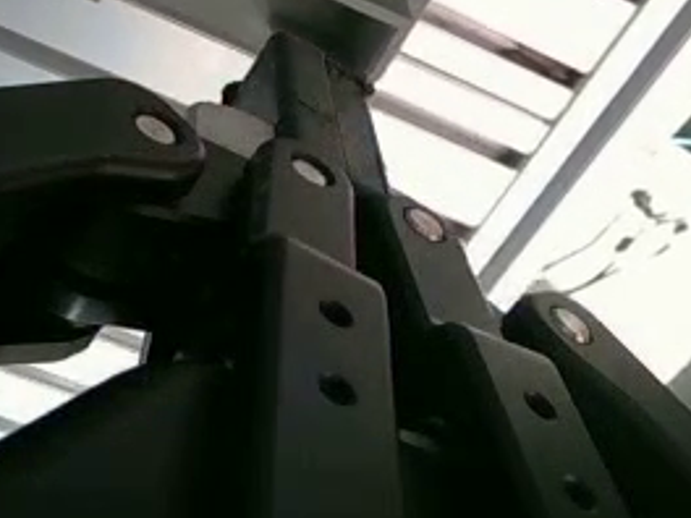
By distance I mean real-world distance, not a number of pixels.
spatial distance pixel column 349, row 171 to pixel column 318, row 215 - 0.8 inches
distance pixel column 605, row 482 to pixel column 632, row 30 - 12.7 inches
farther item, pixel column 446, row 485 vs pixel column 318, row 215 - Pixel column 318, row 215
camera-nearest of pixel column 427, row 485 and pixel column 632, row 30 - Pixel column 427, row 485
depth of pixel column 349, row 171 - 5.3 inches
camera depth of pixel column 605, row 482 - 3.6 inches
